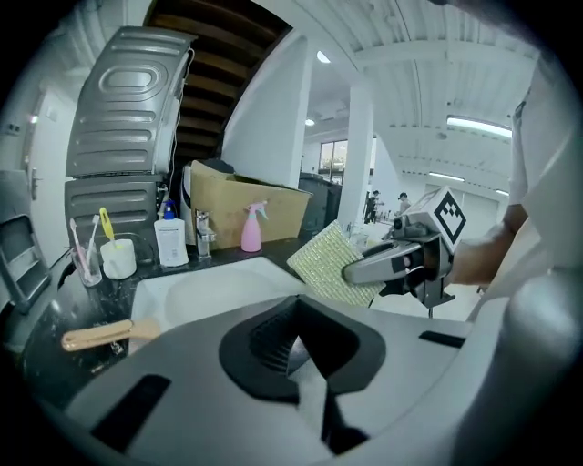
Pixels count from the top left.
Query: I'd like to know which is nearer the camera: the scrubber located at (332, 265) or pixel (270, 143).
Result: The scrubber located at (332, 265)
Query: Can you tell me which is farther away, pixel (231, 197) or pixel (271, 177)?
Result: Pixel (271, 177)
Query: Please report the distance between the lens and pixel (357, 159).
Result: About 54.2 inches
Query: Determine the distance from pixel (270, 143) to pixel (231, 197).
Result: About 34.3 inches
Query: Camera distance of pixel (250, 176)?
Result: About 52.7 inches
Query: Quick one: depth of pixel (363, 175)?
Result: About 53.5 inches
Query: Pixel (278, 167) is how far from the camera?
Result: About 40.8 inches
